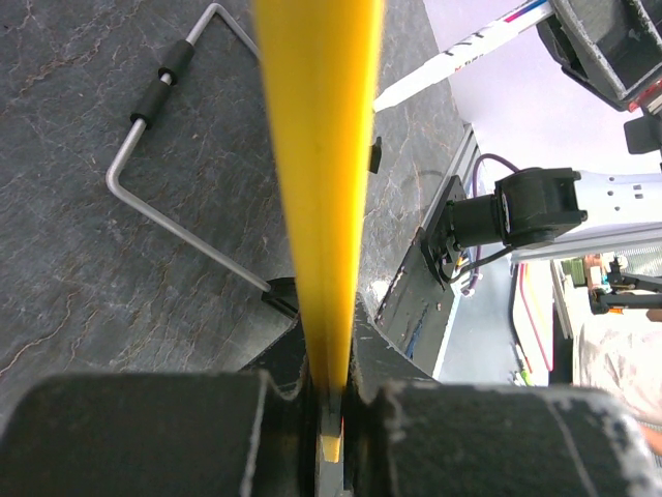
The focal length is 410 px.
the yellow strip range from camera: 3.5 cm
